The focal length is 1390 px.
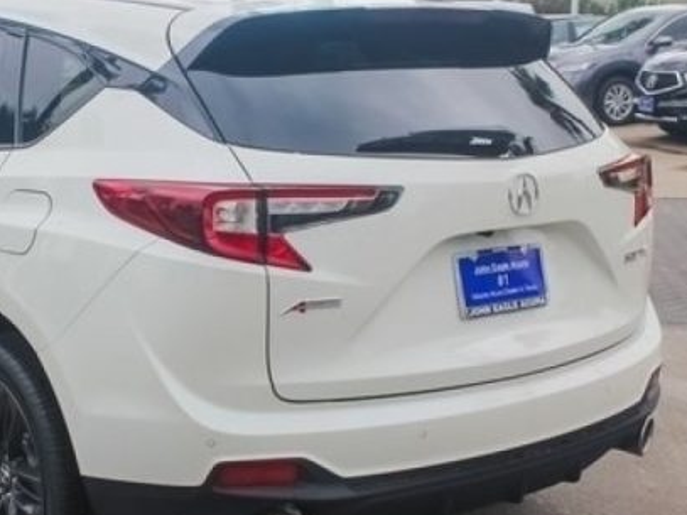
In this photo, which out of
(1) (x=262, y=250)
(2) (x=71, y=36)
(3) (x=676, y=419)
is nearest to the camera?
(1) (x=262, y=250)

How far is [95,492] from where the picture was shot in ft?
11.4

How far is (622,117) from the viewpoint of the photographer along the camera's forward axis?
66.5ft

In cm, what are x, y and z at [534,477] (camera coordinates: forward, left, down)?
(371, -50, 58)

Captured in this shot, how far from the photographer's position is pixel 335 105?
11.8 feet

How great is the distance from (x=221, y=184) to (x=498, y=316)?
861 mm

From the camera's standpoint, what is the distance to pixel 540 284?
383 centimetres

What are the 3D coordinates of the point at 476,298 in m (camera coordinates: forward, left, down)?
(3.65, -0.34, 0.10)

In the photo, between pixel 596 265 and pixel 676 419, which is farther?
pixel 676 419

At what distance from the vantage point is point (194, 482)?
3.35 metres

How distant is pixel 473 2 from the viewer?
13.8 feet

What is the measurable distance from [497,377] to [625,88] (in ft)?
55.8

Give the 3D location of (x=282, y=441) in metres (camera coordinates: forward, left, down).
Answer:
(3.34, 0.15, 0.44)

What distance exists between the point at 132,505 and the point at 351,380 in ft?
2.06

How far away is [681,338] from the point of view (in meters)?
7.40

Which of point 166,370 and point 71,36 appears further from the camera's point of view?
point 71,36

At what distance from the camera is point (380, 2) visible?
3.92 metres

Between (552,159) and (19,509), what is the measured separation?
5.81 feet

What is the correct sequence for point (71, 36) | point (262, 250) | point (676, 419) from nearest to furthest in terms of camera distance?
point (262, 250) < point (71, 36) < point (676, 419)

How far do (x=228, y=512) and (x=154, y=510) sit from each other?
193 mm

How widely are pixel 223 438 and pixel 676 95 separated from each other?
14.8 m

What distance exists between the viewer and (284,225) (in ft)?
10.9

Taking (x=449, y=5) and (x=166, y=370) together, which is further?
(x=449, y=5)
